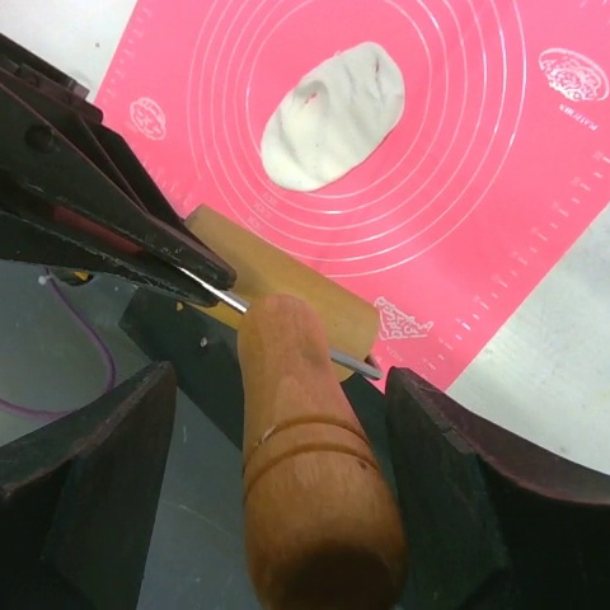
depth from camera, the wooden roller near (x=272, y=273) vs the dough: closer
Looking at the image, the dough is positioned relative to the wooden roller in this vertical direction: up.
